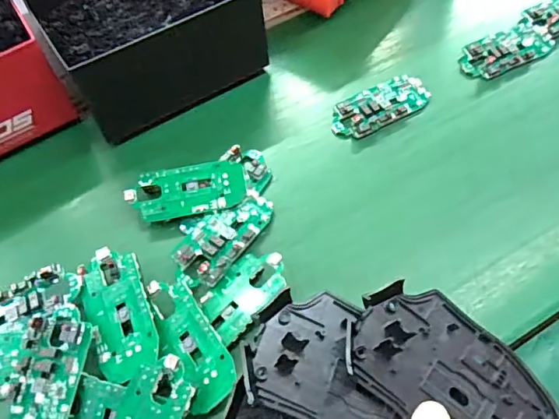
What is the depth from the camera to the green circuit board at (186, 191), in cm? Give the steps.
Edges: (124, 199), (245, 177)
Actual size parallel to the image plane ≈ 10.4 cm
Apparent size = √((245 − 124)² + (199 − 177)²) = 123 px
Focal length ≈ 490 px
Depth = focal length × actual size / apparent size = 490 × 10.4 / 123 = 41.4 cm
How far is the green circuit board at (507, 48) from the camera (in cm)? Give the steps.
Edges: (460, 69), (546, 33)
Actual size parallel to the image plane ≈ 9.4 cm
Apparent size = √((546 − 460)² + (69 − 33)²) = 93 px
Depth = focal length × actual size / apparent size = 490 × 9.4 / 93 = 49.5 cm
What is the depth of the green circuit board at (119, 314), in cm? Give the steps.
Edges: (97, 249), (132, 377)
Actual size parallel to the image plane ≈ 9.5 cm
Apparent size = √((132 − 97)² + (377 − 249)²) = 133 px
Depth = focal length × actual size / apparent size = 490 × 9.5 / 133 = 35.0 cm
